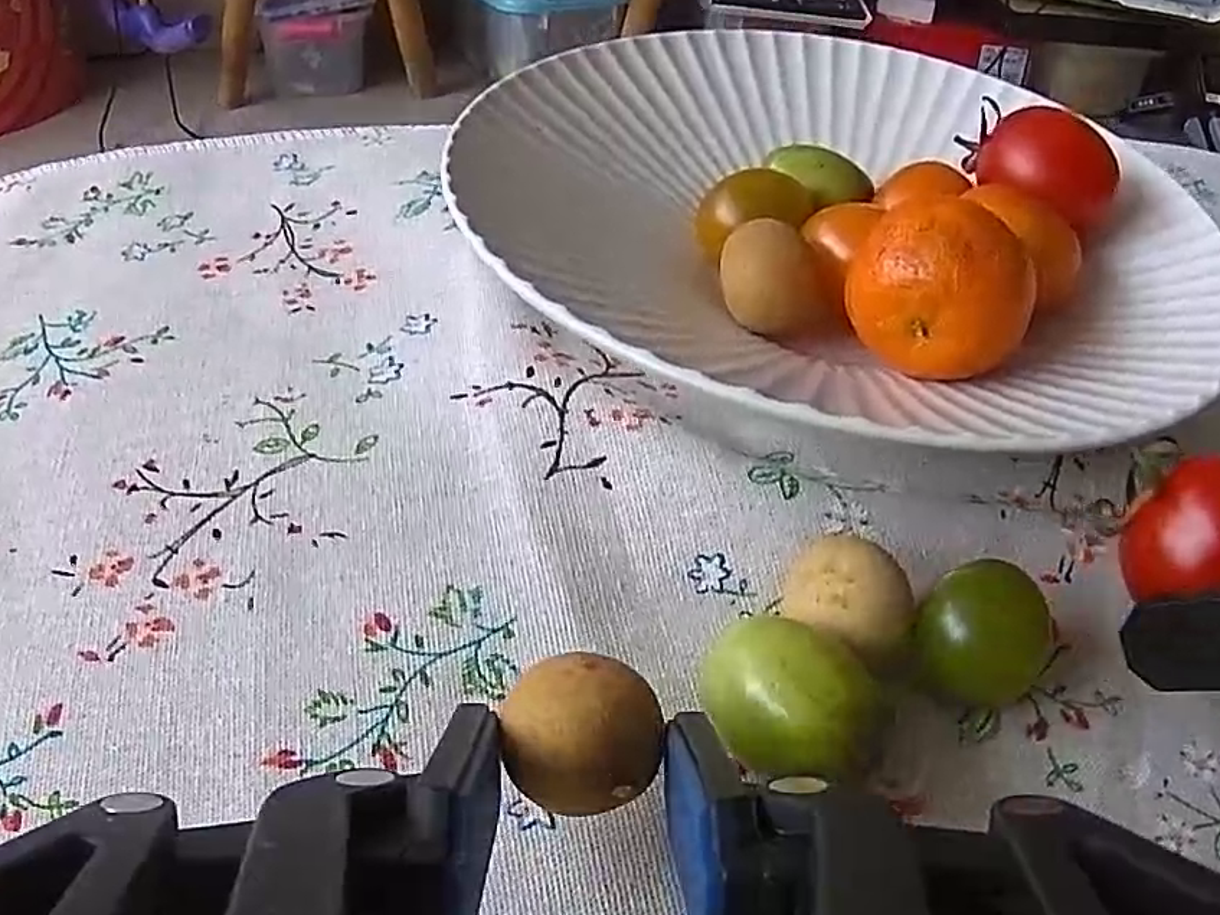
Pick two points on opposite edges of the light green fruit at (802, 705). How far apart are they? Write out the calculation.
Actual span: about 3.3 cm
Edge pixels: (698, 679), (889, 728)
Span in pixels = sqrt((889 - 698)^2 + (728 - 679)^2) = 197 px
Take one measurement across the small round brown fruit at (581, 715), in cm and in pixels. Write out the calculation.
Actual span: about 2.4 cm
Edge pixels: (575, 651), (591, 816)
Span in pixels = sqrt((591 - 575)^2 + (816 - 651)^2) = 166 px
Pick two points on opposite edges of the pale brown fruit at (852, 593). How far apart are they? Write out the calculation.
Actual span: about 2.5 cm
Edge pixels: (793, 556), (913, 632)
Span in pixels = sqrt((913 - 793)^2 + (632 - 556)^2) = 142 px
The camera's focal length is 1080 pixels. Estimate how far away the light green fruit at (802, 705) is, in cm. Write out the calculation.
Depth = focal length * actual span / span in pixels = 1080 * 3.3 / 197 = 18.1 cm
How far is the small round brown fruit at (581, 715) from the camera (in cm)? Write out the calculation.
Depth = focal length * actual span / span in pixels = 1080 * 2.4 / 166 = 15.6 cm
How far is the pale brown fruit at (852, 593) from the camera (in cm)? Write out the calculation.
Depth = focal length * actual span / span in pixels = 1080 * 2.5 / 142 = 19.0 cm
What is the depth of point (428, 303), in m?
0.267
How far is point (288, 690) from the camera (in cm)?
18.4
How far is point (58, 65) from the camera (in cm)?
106.2
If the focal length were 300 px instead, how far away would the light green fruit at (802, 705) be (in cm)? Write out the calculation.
Depth = focal length * actual span / span in pixels = 300 * 3.3 / 197 = 5.0 cm
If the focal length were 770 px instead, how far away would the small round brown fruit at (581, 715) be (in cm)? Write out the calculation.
Depth = focal length * actual span / span in pixels = 770 * 2.4 / 166 = 11.1 cm
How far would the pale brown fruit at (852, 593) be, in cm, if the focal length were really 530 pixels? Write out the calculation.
Depth = focal length * actual span / span in pixels = 530 * 2.5 / 142 = 9.3 cm
